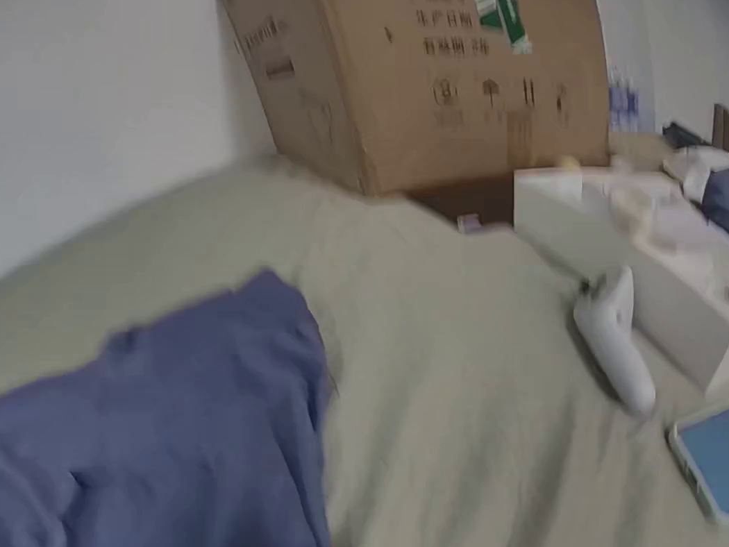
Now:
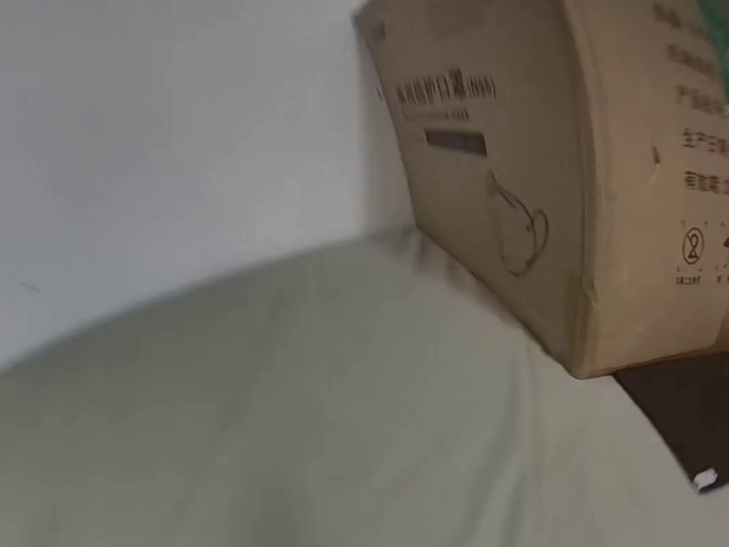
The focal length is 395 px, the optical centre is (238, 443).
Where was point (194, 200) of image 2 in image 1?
[92, 153]
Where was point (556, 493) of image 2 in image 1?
[336, 243]
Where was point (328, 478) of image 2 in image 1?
[182, 273]
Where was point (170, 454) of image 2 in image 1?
[80, 300]
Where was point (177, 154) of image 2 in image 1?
[76, 117]
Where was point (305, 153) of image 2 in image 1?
[179, 104]
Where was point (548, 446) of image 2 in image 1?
[334, 226]
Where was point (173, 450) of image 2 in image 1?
[82, 297]
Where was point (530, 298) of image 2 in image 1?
[336, 161]
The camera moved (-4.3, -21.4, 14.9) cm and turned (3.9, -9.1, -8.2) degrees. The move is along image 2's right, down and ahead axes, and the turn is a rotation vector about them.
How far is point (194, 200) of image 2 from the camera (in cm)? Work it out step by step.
Same point in image 1: (92, 153)
Lens distortion: too large to triangulate
Depth ≈ 74.7 cm
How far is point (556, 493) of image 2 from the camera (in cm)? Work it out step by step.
Same point in image 1: (336, 243)
Lens distortion: too large to triangulate
Depth ≈ 23.7 cm
